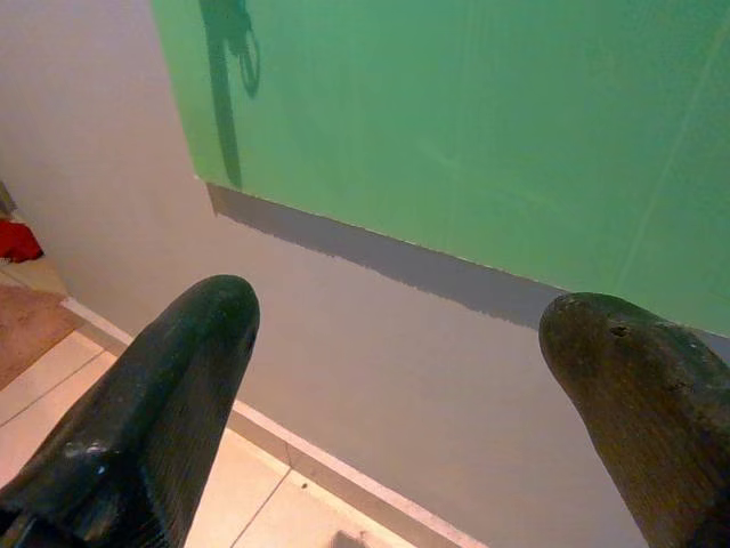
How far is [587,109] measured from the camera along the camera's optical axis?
25.0 centimetres

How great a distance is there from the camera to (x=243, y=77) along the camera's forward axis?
36.6cm

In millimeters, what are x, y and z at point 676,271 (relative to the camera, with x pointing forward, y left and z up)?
(270, -183, 0)

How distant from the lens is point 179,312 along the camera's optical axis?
0.257 feet

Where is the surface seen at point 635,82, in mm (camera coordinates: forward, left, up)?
(233, -137, 95)

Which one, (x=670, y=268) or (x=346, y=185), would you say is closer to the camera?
(x=670, y=268)

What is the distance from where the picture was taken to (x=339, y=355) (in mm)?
548

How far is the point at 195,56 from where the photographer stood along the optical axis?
1.252ft

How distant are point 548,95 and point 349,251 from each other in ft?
0.740

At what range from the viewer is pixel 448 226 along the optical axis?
0.340m

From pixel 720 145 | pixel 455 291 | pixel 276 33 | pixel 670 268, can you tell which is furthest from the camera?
pixel 455 291

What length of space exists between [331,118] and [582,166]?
17.7 cm

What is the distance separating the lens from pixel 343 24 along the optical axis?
29.8 cm

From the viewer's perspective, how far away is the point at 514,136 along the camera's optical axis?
278 mm

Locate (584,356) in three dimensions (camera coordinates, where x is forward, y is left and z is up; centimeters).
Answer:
(8.7, -4.2, -1.6)

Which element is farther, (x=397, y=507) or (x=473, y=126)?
(x=397, y=507)

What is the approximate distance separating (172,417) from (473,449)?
0.505 m

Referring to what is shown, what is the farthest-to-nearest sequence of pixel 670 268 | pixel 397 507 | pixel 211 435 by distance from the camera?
pixel 397 507
pixel 670 268
pixel 211 435

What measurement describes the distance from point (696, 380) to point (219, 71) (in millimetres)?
395

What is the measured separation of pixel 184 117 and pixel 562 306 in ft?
1.392

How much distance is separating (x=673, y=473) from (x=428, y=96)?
0.267 metres

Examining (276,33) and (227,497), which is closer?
(276,33)

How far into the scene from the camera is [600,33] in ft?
0.753
